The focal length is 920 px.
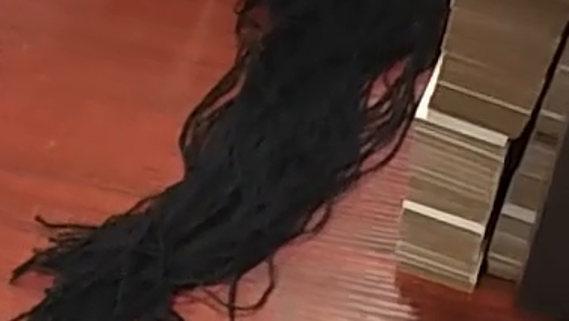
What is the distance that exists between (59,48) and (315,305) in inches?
7.83

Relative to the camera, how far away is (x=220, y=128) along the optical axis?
42.7 centimetres

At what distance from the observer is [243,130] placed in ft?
1.378

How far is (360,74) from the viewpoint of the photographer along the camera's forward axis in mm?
428

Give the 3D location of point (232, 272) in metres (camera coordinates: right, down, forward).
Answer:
(-0.022, 0.047, 0.392)

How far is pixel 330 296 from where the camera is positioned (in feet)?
1.283

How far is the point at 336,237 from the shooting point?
0.405 metres

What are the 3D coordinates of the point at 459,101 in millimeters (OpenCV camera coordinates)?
(58, -19, 302)

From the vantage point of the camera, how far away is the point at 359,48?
0.431 metres

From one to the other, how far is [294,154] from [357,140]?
0.030 meters

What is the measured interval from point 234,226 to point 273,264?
2.3 centimetres

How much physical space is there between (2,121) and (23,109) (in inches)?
0.47

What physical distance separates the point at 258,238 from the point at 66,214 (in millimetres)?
90

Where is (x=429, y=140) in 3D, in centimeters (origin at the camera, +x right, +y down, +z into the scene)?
(5.1, -0.7, 32.3)

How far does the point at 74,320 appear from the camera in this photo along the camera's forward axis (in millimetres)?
376

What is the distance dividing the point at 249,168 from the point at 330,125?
0.043 metres

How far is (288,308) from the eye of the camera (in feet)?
1.274

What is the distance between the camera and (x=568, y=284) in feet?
0.847
